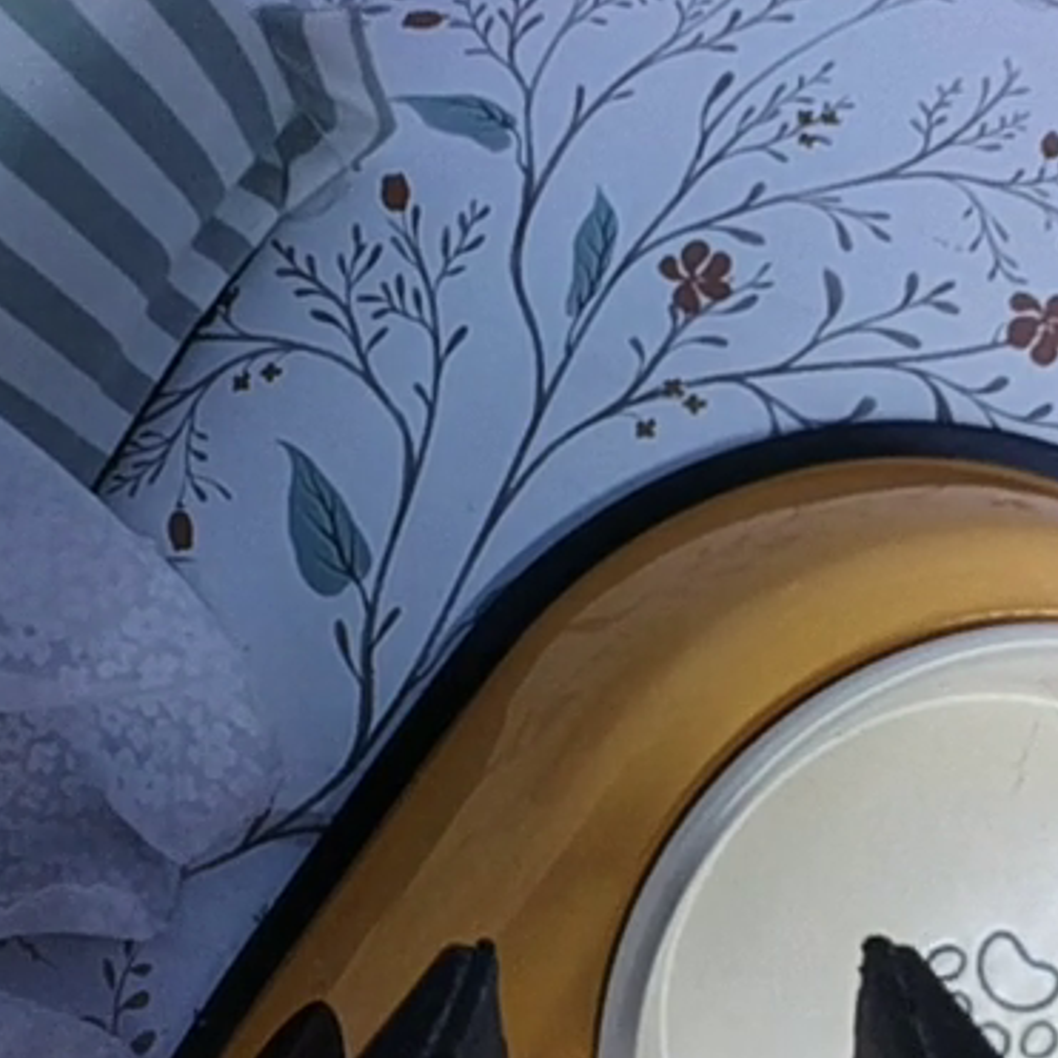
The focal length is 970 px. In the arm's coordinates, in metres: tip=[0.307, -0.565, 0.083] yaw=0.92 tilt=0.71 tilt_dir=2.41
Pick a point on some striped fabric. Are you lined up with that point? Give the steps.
Striped fabric: pixel (41, 138)
Where the gripper would land if it went straight down: (666, 939)
Error right in the picture: about -0.099 m
Error up in the picture: about 0.113 m
Picture right, in the arm's axes = (cos(yaw), sin(yaw)) = (cos(0.92), sin(0.92)) = (0.606, 0.796)
Picture up, in the arm's axes = (-sin(yaw), cos(yaw)) = (-0.796, 0.606)
Move = error right * picture right + error up * picture up = -0.099 * (0.606, 0.796) + 0.113 * (-0.796, 0.606) = (-0.150, -0.010) m
Target = tip + move = (0.307, -0.565) + (-0.150, -0.010) = (0.157, -0.575) m
Distance to move = sqrt((-0.150)^2 + (-0.010)^2) = 0.150 m
Lined up (within 0.02 m)? 0.150 >= 0.02, so no
